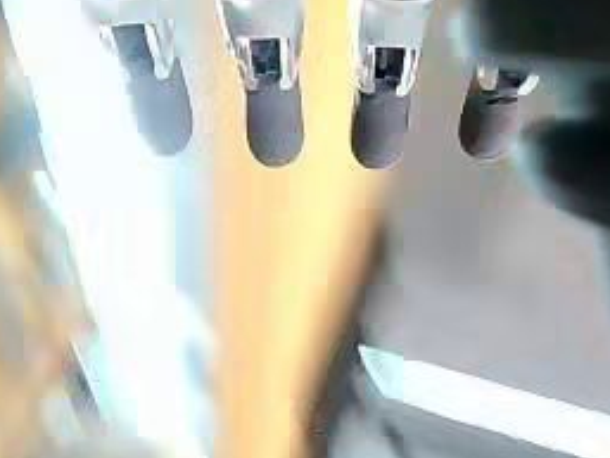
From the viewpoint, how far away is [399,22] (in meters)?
0.146

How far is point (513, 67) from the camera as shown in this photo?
67 mm

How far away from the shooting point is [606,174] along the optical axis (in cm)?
5.9

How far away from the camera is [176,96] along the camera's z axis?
154 millimetres

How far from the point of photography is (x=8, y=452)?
1.134 m

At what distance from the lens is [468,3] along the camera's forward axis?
0.069m

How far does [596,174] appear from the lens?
0.060m
